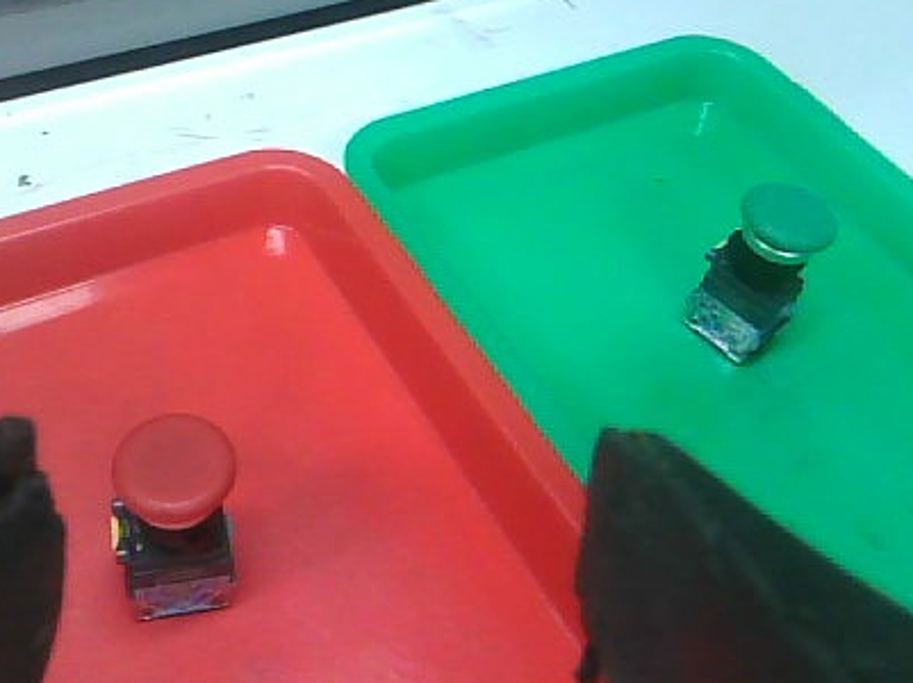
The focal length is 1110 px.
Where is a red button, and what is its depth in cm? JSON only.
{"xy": [176, 461], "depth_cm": 34.4}
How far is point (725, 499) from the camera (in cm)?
9.3
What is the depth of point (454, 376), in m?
0.441
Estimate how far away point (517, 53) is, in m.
0.651
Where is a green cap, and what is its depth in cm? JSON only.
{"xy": [793, 226], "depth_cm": 45.0}
